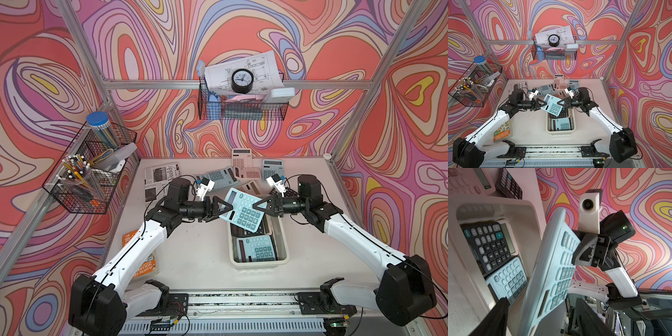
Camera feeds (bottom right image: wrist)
[request] gripper to the storage box at (450,215) move?? left right up down fwd back
(Unit: centimetres) Round it.
[reply] 11 to the left, 7 up, 5 forward
[request] Is it a move to the right to line the TCP up with the black calculator at (491,246)? Reply YES or NO.
[reply] NO
[request] find the forward offset of the black calculator at (491,246) from the fingertips along the gripper's pointing direction
(Unit: centimetres) Round it. Just the number.
[reply] 16
